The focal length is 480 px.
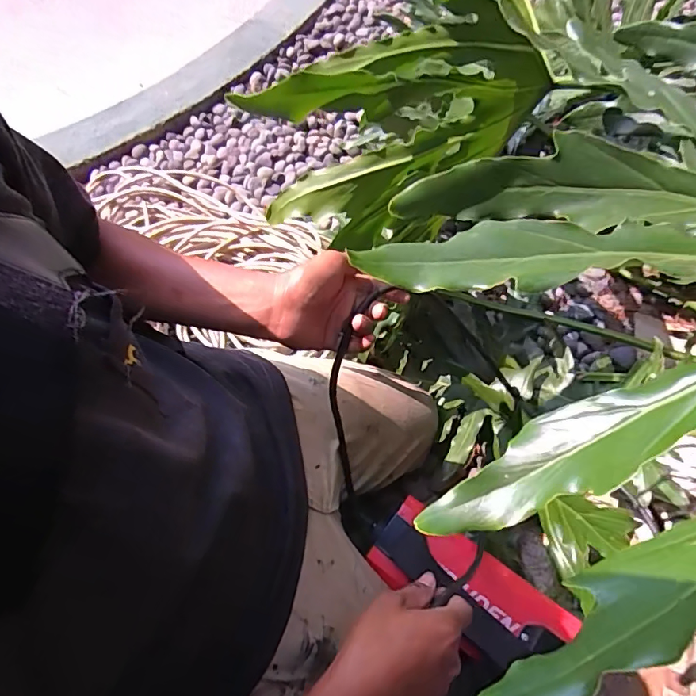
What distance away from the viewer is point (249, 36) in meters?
1.315

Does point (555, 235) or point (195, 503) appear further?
point (195, 503)

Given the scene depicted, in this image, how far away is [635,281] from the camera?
2.915 feet

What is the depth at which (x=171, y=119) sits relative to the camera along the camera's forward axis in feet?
3.845

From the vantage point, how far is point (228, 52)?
129.3 cm

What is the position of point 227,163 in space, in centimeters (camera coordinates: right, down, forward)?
(-28.7, -44.0, 113.5)

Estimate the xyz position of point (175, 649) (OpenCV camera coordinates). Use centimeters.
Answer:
(-11.3, 19.7, 31.0)

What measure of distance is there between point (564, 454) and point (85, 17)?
1762 millimetres

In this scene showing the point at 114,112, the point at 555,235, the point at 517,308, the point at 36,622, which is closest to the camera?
the point at 36,622

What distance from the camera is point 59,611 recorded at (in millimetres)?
209

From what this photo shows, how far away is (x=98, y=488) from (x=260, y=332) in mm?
221

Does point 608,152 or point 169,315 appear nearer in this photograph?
point 608,152

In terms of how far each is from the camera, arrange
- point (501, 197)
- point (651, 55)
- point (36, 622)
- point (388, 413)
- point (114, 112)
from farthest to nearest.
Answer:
point (114, 112) > point (388, 413) > point (651, 55) > point (501, 197) > point (36, 622)

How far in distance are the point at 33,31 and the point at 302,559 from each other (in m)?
1.692

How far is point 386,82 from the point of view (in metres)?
0.379

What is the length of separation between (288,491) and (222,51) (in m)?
1.286

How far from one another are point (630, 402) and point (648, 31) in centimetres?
32.6

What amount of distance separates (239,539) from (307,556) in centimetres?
16.1

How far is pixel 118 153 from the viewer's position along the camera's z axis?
3.648ft

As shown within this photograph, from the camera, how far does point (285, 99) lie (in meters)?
0.350

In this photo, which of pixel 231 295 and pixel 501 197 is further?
pixel 231 295

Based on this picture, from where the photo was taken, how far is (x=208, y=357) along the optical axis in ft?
1.769

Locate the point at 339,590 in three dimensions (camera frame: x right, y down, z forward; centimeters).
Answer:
(-0.9, 26.2, 51.4)
